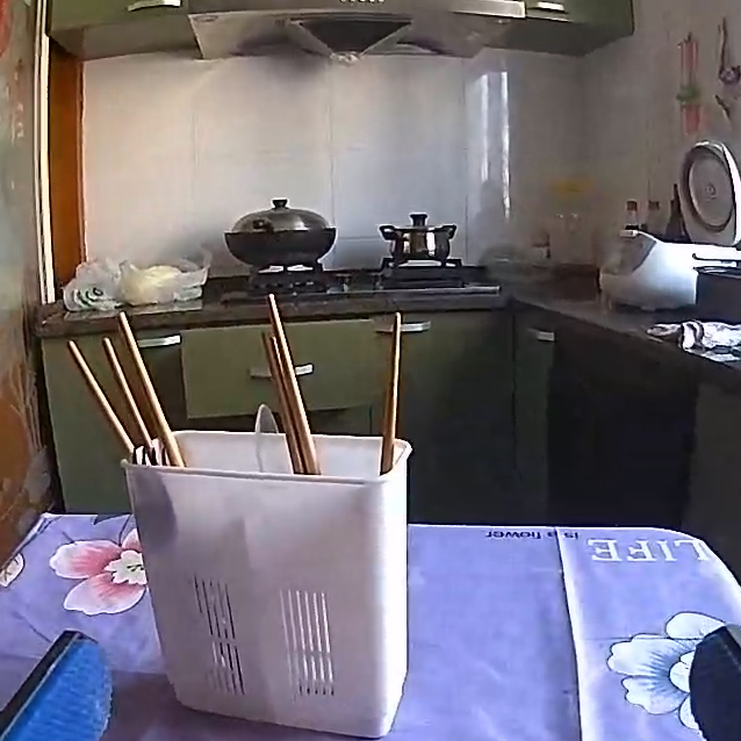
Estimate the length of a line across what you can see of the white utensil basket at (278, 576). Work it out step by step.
True size ≈ 16.2 cm
Opposite edges: (265, 721), (268, 436)
Apparent size = √((268 − 265)² + (721 − 436)²) = 285 px
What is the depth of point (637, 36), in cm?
190.5
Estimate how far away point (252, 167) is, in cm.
216.3
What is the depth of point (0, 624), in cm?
47.7
